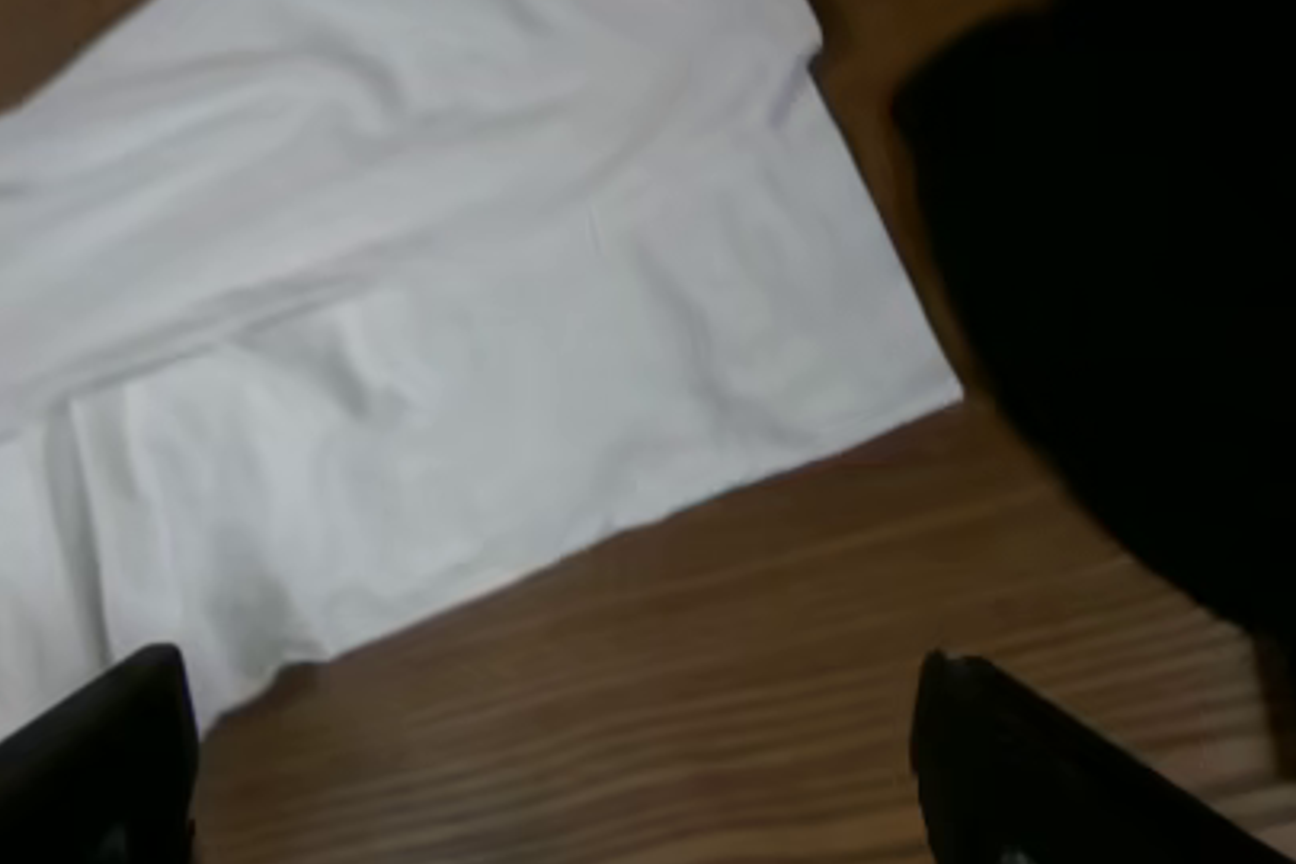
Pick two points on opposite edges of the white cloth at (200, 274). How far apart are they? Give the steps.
Physical size ≈ 30.1 cm
Edge pixels: (102, 44), (358, 641)
Size in pixels = √((358 − 102)² + (641 − 44)²) = 650 px
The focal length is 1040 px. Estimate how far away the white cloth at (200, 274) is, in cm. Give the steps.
Depth = focal length × physical size / size in pixels = 1040 × 30.1 / 650 = 48.2 cm
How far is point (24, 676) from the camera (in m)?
0.492
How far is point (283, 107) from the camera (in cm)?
46.6
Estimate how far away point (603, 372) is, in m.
0.433
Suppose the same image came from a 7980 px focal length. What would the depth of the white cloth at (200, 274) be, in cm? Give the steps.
Depth = focal length × physical size / size in pixels = 7980 × 30.1 / 650 = 369.5 cm
